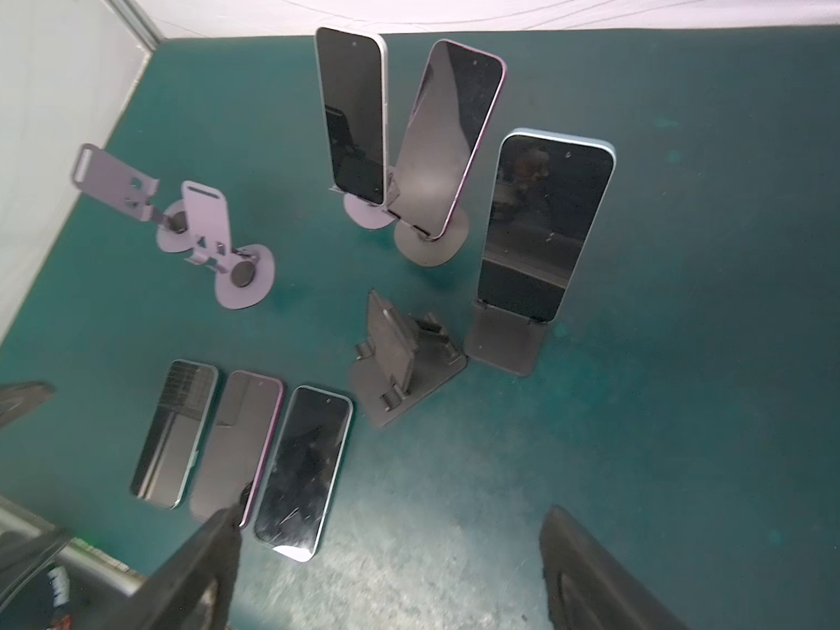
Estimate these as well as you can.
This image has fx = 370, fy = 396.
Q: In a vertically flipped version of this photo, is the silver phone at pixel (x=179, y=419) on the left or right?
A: left
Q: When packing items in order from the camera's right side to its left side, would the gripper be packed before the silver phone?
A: yes
